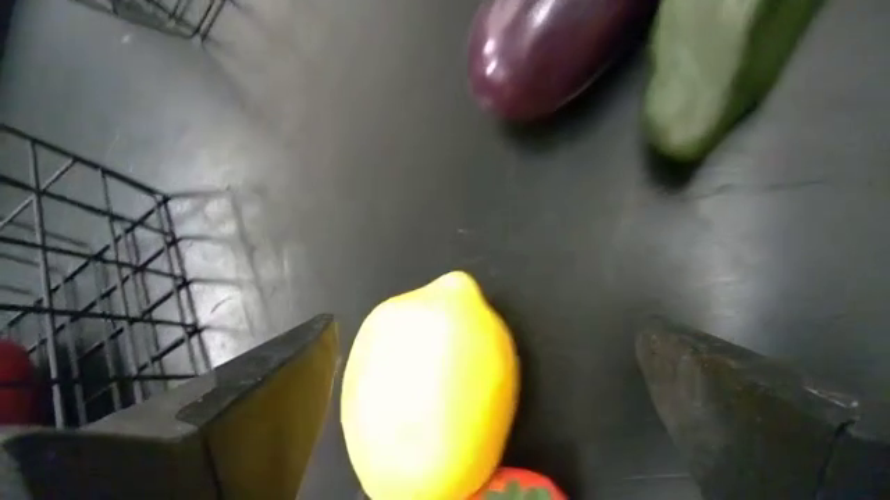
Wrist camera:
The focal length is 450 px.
1. gripper-frame offset to the cucumber at pixel (709, 67)? No need to be exact. Reply in plain English.
To get to the cucumber at pixel (709, 67): 57 mm right, 61 mm up and 28 mm forward.
2. Give the straight-line distance between the lemon at pixel (430, 384) and the tool tip. No need to be exact. Tell me briefly.
About 24 mm.
3. How far is the eggplant at pixel (545, 53) from the end effector fingertips? No need to be exact. Tell me briefly.
Something like 83 mm.
